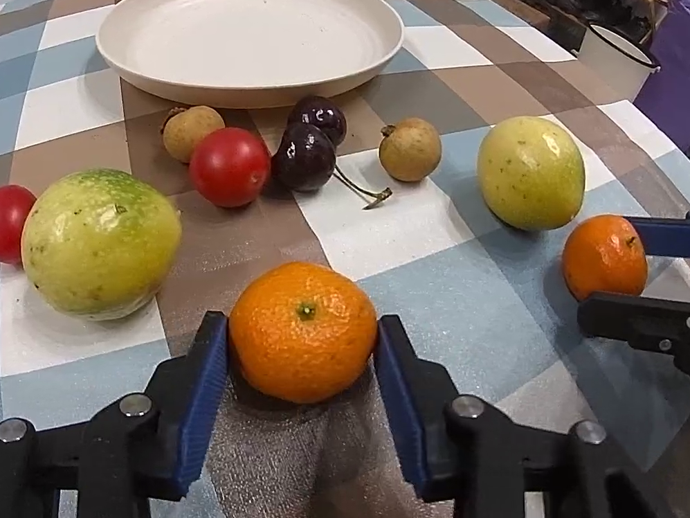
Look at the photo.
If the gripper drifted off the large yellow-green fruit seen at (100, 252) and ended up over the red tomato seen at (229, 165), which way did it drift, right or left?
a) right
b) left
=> a
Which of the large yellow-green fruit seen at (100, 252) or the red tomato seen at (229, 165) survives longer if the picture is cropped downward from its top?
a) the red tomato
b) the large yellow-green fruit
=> b
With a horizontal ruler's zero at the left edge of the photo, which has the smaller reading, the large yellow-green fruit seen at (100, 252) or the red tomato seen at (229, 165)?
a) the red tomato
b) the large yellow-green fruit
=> b
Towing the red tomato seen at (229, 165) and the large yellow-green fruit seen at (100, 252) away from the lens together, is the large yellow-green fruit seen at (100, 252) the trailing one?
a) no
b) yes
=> b
